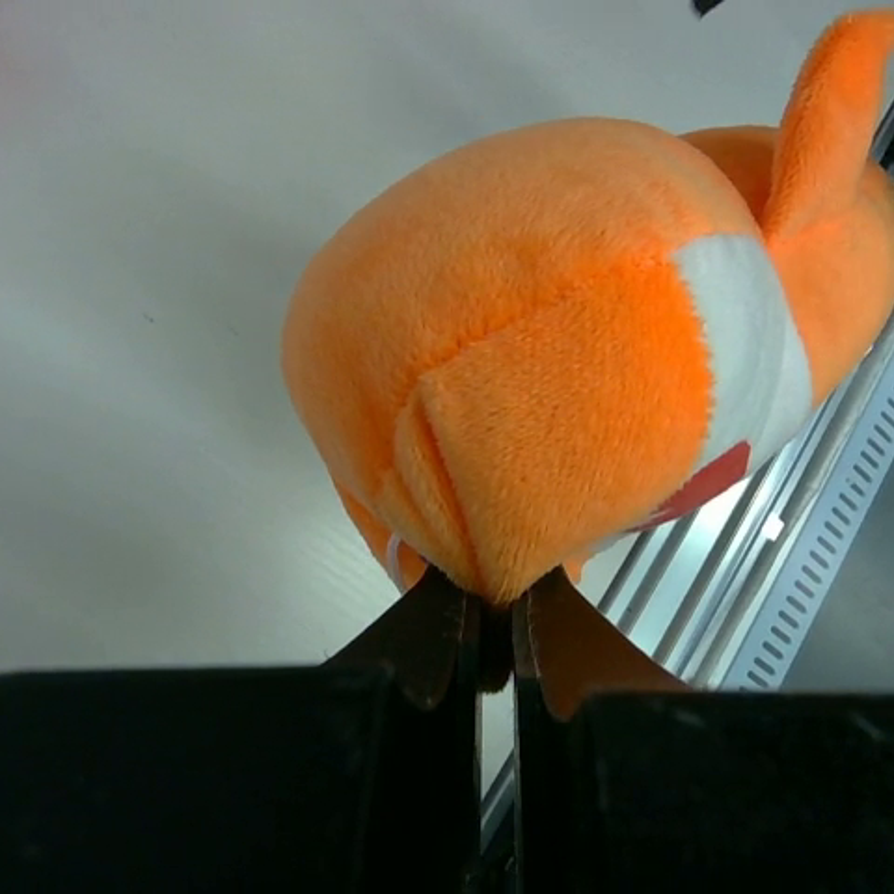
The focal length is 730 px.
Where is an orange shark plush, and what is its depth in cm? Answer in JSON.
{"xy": [582, 321], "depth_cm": 10.3}
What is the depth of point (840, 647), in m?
0.463
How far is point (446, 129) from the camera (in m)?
0.385
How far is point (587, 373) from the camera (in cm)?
10.2
